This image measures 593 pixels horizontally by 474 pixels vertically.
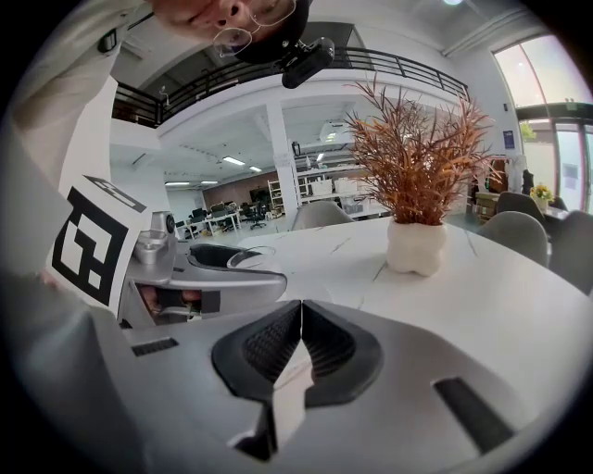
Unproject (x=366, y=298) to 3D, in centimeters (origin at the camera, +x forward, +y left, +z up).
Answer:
(17.3, -9.4, -9.6)

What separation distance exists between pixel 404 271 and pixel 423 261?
0.039 metres

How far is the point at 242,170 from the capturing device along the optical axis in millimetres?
4103

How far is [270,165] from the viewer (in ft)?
13.359

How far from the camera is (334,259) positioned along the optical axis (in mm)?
289

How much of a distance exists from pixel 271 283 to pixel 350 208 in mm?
2524

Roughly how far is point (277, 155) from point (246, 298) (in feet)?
7.309

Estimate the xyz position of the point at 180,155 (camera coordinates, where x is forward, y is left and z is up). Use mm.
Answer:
(2472, 2829, 1764)

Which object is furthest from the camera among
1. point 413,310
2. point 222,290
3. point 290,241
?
point 290,241

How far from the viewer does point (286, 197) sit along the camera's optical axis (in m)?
2.167

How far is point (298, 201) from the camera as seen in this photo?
230.7 cm

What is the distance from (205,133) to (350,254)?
323.3 cm

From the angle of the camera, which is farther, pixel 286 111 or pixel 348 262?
pixel 286 111

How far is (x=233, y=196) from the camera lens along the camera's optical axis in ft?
14.409

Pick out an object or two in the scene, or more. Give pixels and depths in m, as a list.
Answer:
- white vase (416, 247): 0.163 m

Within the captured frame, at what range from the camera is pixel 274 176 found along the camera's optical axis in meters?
4.224

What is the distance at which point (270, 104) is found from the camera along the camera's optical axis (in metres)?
1.697

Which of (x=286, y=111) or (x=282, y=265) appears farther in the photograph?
(x=286, y=111)
